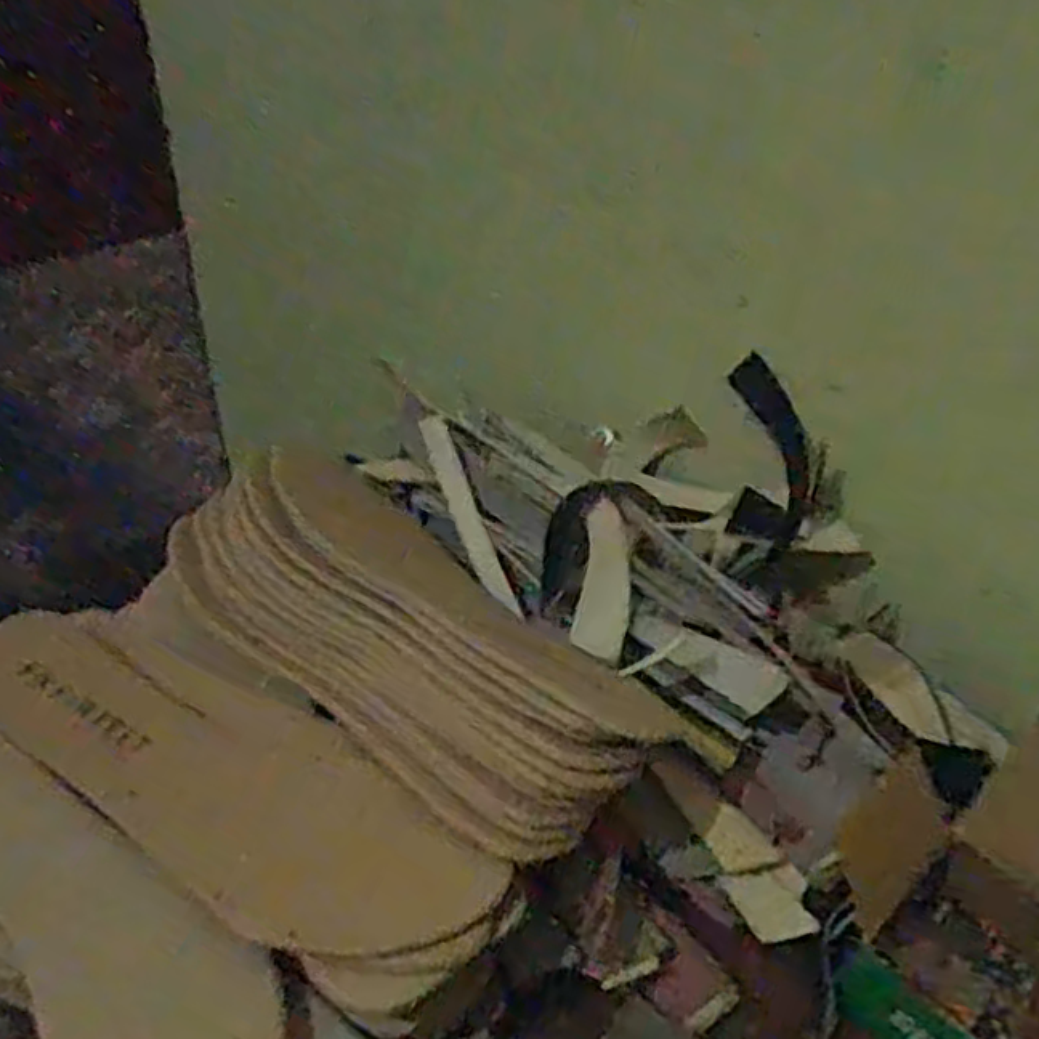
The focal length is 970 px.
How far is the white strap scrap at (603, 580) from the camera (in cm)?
44.2
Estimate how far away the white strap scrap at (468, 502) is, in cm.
48.4
